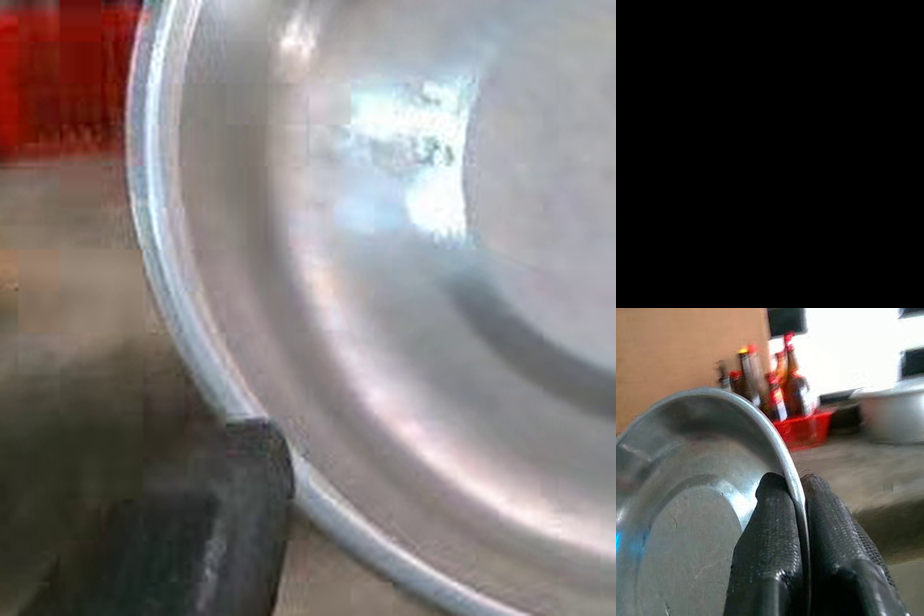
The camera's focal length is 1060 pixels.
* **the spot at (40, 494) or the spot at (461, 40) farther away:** spot at (40, 494)
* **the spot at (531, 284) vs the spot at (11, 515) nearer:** spot at (531, 284)
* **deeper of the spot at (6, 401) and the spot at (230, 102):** spot at (6, 401)
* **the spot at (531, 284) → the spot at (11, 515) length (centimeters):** 20
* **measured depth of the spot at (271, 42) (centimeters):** 18
